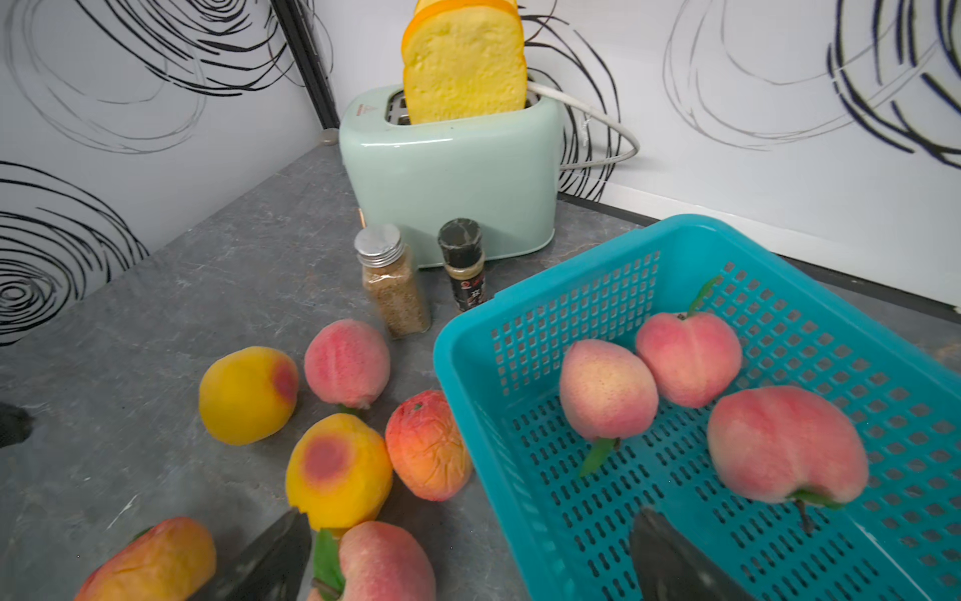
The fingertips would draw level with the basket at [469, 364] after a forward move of 14.5 cm.
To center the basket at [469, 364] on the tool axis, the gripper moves 0.3 cm left and 6.8 cm down.
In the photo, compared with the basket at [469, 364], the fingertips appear lower.
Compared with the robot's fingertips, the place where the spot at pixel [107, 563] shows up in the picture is lower.
